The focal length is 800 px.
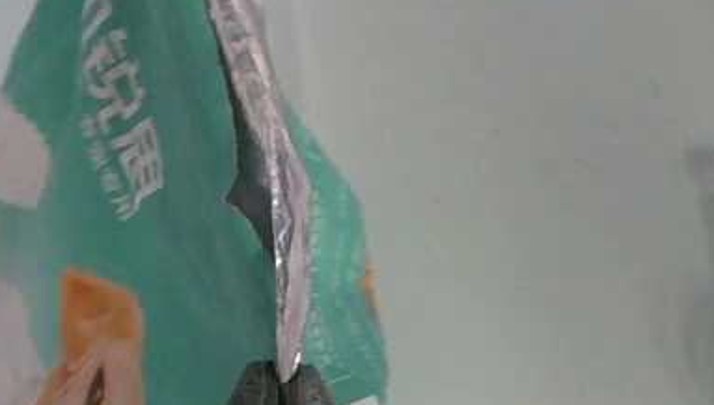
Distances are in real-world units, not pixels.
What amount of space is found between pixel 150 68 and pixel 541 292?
1.226ft

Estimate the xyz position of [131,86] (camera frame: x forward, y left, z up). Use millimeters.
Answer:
(180, 51, 26)

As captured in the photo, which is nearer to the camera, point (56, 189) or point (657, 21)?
point (56, 189)

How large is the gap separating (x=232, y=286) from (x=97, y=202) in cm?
6.3

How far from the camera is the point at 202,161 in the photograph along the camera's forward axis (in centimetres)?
15.8

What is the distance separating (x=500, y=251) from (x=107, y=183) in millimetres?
346

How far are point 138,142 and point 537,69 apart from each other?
15.33 inches

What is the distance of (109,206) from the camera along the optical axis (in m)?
0.194

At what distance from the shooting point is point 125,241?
0.189 metres

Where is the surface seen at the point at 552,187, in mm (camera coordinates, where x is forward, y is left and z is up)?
(514, -121, 8)

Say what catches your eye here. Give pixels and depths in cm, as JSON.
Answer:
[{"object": "green bag", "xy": [125, 185], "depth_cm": 18.7}]

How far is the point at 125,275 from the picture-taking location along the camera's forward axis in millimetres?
190

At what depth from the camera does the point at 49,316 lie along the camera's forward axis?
22.5cm

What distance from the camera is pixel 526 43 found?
1.741ft

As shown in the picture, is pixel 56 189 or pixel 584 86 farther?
pixel 584 86

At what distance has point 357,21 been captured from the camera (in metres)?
0.525

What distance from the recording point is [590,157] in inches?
20.46

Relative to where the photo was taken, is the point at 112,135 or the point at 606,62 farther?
the point at 606,62
